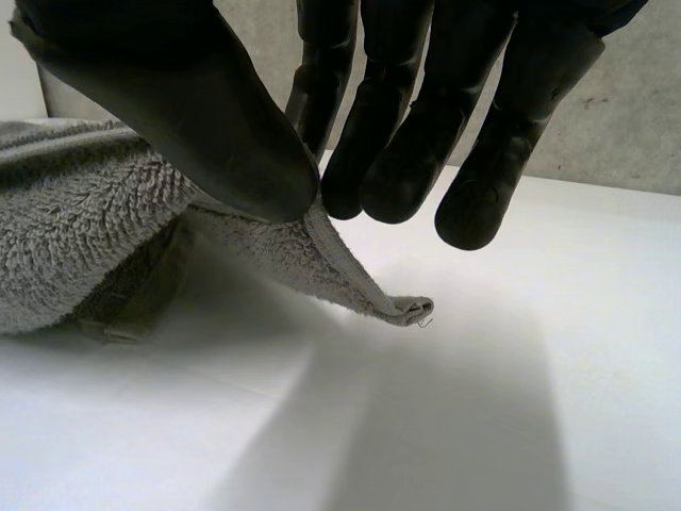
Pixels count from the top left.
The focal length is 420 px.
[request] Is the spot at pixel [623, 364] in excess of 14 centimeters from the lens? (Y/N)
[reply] Y
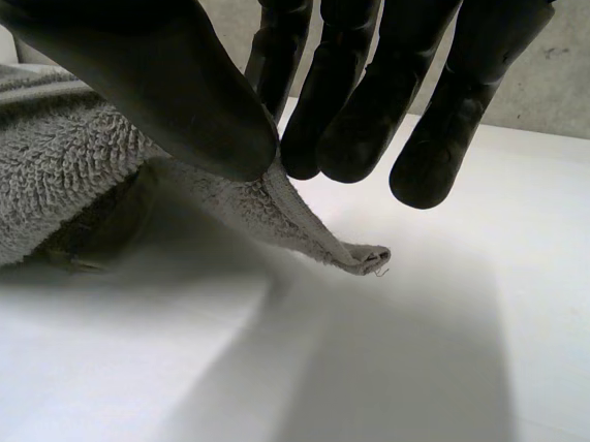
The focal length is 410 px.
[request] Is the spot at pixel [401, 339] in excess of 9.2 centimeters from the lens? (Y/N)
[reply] Y
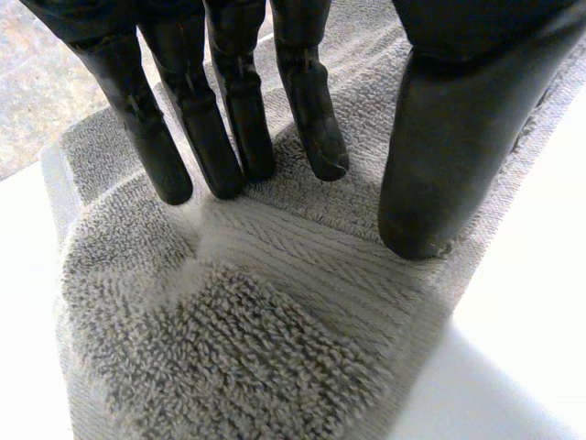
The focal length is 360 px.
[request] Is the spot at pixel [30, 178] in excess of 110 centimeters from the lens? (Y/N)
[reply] N
